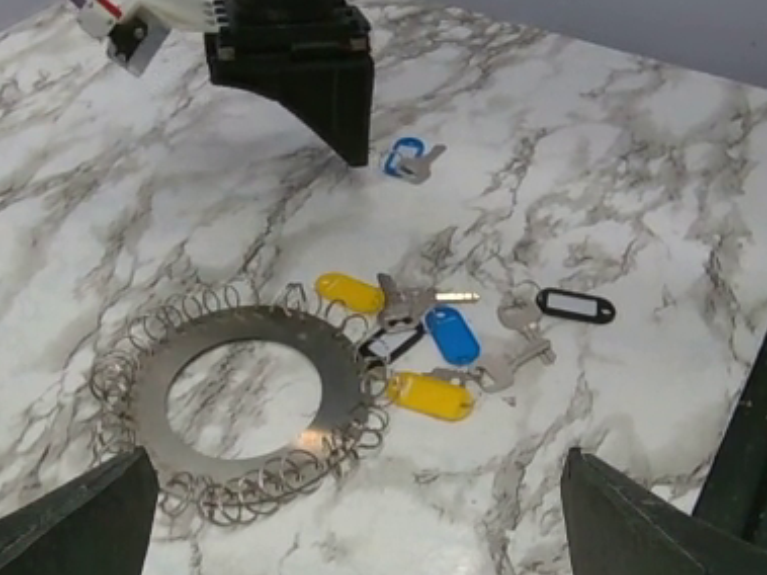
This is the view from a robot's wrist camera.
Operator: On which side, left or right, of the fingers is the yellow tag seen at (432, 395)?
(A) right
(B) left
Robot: (A) right
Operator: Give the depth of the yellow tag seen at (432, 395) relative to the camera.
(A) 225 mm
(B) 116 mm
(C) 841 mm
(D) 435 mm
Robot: (D) 435 mm
